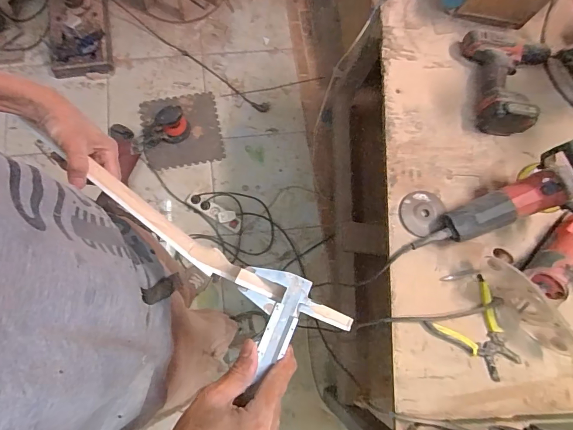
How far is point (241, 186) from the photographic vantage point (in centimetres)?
140.8

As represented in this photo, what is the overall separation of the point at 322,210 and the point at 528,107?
0.778m

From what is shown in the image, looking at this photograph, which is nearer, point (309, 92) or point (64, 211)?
point (64, 211)

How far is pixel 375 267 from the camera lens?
1.190m

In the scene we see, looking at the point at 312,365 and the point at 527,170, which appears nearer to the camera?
the point at 527,170

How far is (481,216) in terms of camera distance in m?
0.658

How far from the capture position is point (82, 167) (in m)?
0.417

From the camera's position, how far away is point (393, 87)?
0.773 m

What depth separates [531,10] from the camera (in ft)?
2.577

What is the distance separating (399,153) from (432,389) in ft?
1.409

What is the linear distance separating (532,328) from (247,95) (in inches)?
48.37

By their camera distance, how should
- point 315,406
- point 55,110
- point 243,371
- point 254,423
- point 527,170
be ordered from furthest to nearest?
point 315,406
point 527,170
point 55,110
point 243,371
point 254,423

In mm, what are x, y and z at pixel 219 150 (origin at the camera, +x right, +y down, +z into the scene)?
(-273, -256, 1425)

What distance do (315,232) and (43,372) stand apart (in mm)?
1205

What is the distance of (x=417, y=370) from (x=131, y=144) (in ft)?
3.981

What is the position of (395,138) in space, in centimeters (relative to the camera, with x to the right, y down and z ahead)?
(21.5, -15.3, 74.8)

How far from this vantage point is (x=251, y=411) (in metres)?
0.300

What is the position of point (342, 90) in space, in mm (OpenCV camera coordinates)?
(210, -480, 1420)

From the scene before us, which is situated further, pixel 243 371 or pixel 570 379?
pixel 570 379

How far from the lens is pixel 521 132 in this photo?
29.96 inches

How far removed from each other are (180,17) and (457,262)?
1477 millimetres

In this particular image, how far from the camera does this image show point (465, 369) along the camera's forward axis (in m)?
0.658

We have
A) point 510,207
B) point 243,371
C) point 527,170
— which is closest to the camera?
point 243,371
